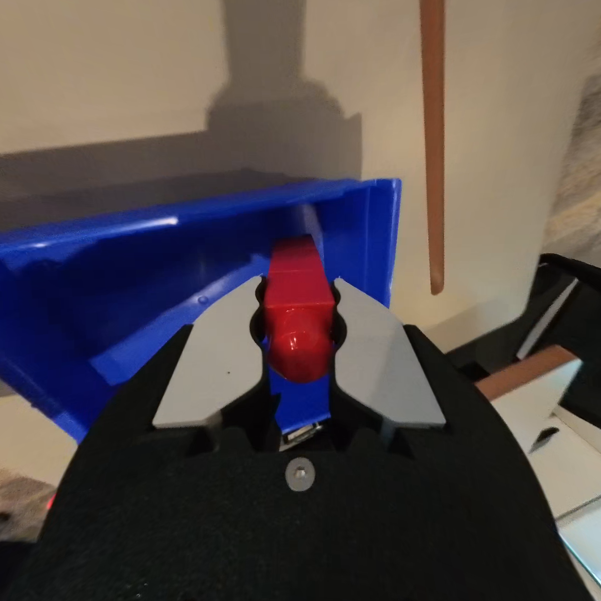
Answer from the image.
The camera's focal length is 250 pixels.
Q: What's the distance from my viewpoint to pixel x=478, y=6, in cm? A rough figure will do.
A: 19 cm
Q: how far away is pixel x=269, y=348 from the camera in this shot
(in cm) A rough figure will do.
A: 10 cm
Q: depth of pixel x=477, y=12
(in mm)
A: 193 mm
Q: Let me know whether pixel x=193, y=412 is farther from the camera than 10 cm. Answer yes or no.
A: No
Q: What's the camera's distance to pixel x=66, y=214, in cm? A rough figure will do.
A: 19 cm
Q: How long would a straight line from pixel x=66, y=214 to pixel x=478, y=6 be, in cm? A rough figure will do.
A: 35 cm
